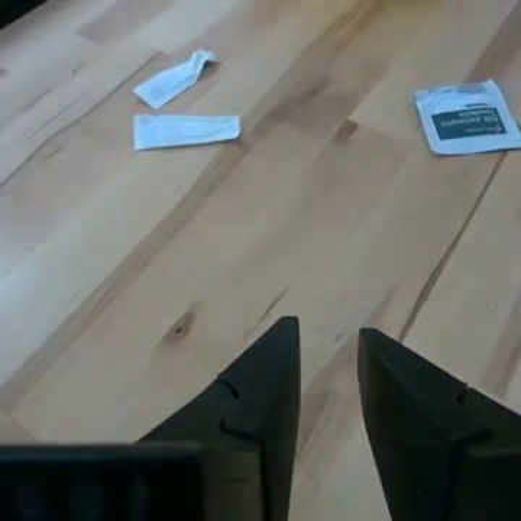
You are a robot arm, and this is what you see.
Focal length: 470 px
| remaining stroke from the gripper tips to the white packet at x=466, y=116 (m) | 0.178 |
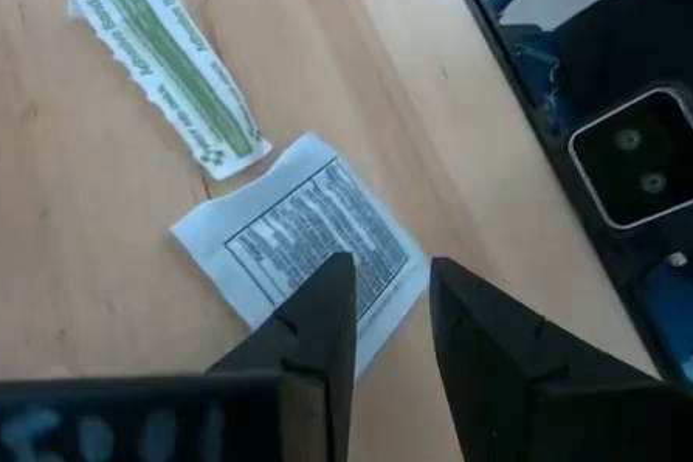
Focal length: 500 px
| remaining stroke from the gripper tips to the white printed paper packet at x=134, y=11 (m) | 0.033 |
